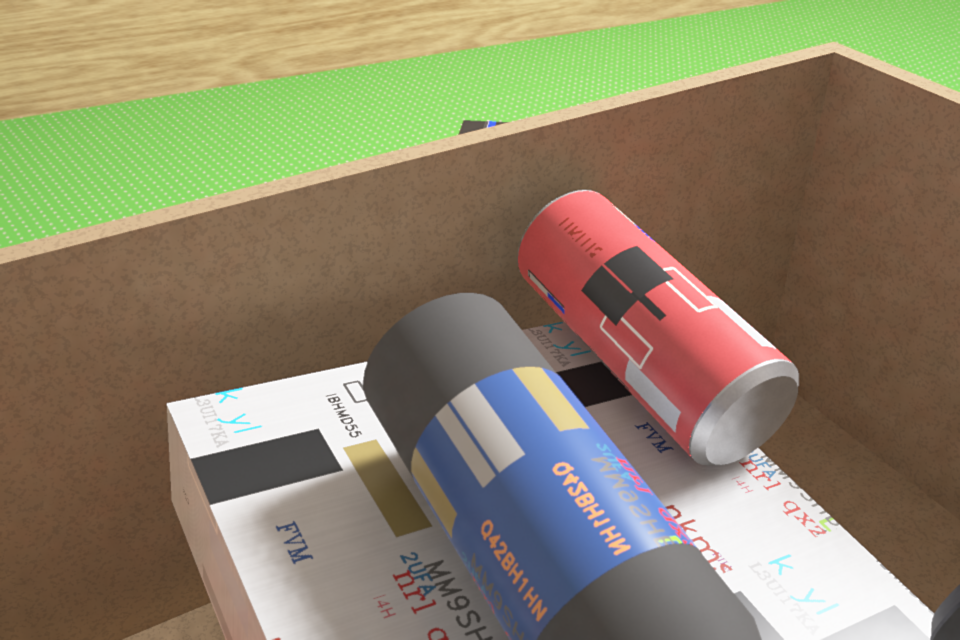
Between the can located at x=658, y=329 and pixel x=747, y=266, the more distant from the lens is pixel x=747, y=266.
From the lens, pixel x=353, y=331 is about forty-five centimetres away.
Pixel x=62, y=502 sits forty-two centimetres from the camera.
